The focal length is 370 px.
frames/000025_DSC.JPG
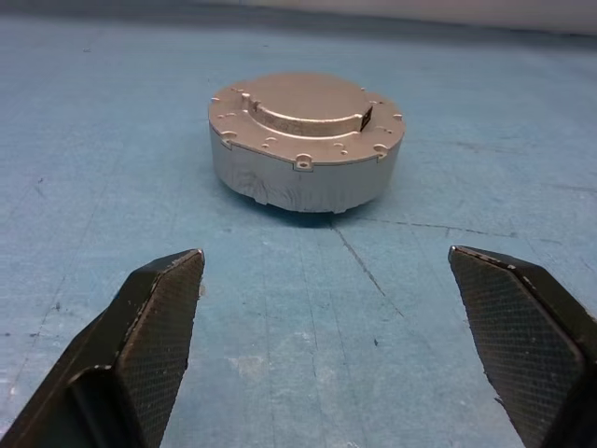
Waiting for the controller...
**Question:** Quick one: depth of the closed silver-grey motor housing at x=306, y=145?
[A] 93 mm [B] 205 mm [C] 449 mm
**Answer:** B

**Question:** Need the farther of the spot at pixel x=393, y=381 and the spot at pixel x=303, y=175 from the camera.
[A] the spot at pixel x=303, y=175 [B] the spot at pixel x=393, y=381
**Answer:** A

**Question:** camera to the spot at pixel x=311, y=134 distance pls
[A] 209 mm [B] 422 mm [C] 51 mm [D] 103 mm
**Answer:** A

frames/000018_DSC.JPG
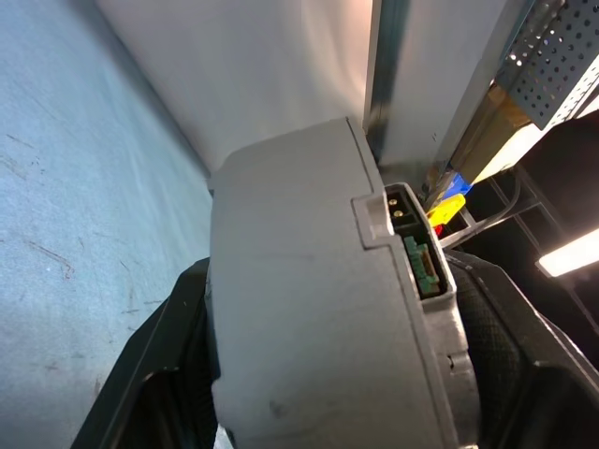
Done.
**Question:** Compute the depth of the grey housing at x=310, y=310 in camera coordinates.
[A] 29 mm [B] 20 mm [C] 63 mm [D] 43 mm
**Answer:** C

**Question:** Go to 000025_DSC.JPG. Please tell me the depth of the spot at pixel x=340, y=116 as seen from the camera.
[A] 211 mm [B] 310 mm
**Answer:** A

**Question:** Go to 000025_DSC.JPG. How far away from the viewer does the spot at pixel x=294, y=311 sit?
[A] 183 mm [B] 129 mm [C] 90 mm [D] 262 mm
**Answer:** A

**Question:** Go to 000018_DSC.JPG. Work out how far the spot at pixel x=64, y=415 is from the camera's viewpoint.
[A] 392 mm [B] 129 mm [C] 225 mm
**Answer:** B

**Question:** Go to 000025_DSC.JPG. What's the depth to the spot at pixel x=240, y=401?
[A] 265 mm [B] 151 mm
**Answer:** B

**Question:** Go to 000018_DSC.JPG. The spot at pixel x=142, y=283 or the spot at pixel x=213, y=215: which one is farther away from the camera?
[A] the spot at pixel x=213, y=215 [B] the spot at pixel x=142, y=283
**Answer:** B

